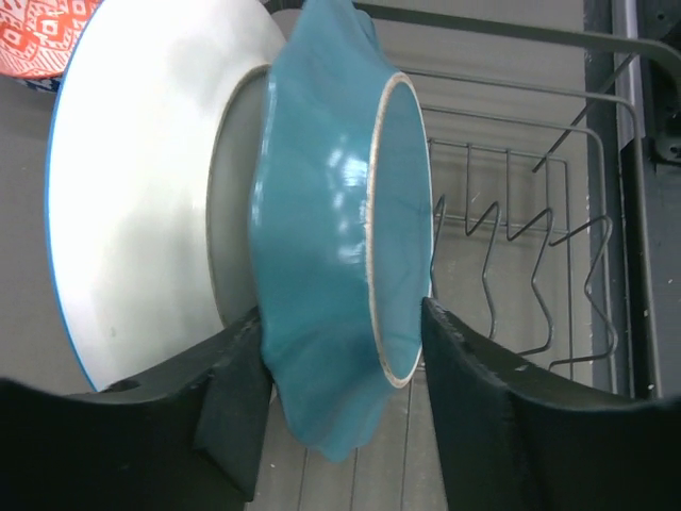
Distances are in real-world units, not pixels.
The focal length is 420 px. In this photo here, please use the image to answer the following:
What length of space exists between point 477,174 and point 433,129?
52 millimetres

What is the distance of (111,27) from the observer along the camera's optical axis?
0.11m

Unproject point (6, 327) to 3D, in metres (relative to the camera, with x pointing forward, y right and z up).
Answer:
(0.286, -0.236, -0.050)

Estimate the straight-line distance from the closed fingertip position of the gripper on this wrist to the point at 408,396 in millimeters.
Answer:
158

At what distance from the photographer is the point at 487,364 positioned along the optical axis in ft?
0.28

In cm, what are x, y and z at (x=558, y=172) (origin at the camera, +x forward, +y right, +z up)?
(33.7, 17.3, 6.8)

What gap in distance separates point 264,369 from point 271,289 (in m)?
0.03

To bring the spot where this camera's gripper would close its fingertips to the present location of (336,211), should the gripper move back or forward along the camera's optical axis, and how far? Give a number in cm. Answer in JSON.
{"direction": "back", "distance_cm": 3.6}

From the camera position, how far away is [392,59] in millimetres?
365

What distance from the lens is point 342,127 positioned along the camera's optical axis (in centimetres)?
11.8

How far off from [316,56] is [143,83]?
0.05 metres

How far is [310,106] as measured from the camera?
11.4 centimetres

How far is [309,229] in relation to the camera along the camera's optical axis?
4.40 inches

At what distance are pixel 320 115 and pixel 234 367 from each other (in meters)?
0.07

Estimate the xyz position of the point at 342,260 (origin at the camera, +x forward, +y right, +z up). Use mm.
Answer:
(115, -1, -1)

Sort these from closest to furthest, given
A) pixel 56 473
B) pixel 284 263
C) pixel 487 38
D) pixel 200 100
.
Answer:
pixel 56 473 < pixel 284 263 < pixel 200 100 < pixel 487 38

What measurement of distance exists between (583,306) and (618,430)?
0.30 metres

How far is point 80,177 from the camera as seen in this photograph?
4.20 inches

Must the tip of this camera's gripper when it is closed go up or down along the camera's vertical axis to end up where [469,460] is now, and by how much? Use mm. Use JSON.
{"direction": "down", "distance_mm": 24}

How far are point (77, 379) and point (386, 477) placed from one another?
0.22 meters

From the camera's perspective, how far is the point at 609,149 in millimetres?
356

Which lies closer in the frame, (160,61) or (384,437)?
(160,61)

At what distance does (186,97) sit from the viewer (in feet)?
0.43

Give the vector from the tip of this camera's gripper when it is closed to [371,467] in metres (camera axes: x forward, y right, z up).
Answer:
(0.119, 0.016, -0.118)

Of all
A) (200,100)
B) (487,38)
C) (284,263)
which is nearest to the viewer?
(284,263)

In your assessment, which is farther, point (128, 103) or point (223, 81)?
point (223, 81)
